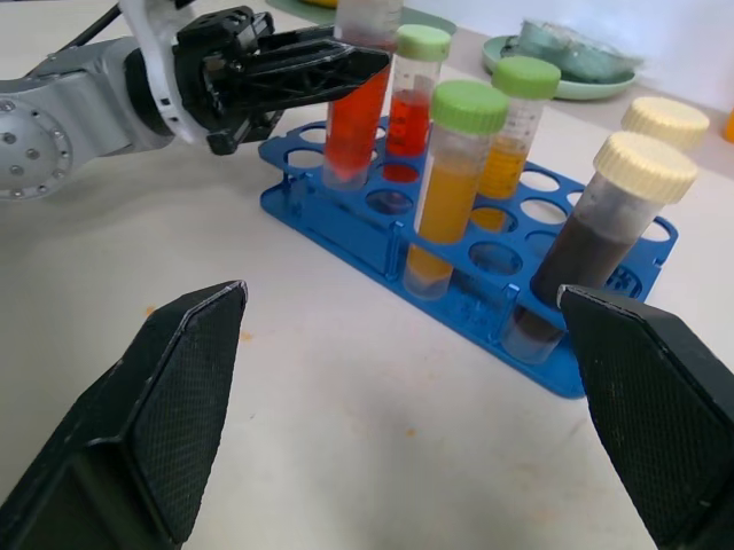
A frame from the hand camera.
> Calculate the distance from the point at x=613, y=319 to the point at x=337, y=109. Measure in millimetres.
196mm.
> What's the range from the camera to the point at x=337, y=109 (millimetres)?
241mm.
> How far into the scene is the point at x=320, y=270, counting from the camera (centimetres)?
28.9cm.
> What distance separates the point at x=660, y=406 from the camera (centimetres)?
6.8cm.
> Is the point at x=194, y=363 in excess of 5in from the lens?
No.
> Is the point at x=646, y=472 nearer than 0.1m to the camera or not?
Yes.
